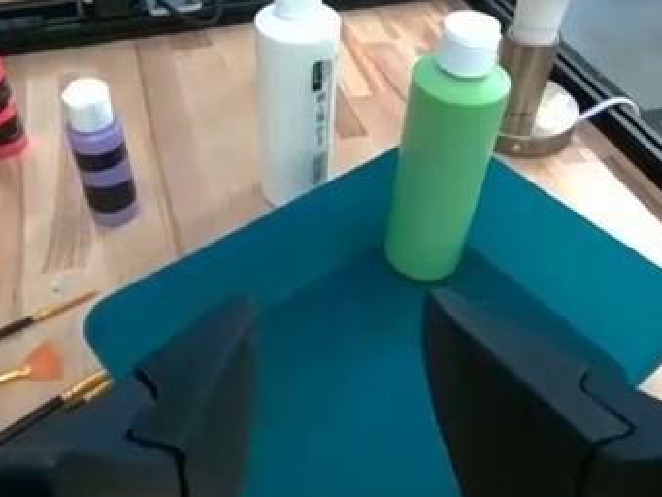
Q: The green bottle at (459,86) — how wide is it in reality, in millimetres?
A: 45 mm
Q: What's the camera depth reading for the white bottle at (294,24), in millimetres?
A: 352 mm
Q: What's the depth of the dark-handled brush at (49,313) in this frame, in millimetres?
A: 378 mm
Q: Straight-line distance, the dark-handled brush at (49,313) to the white bottle at (294,24), in millimetres?
A: 223 mm
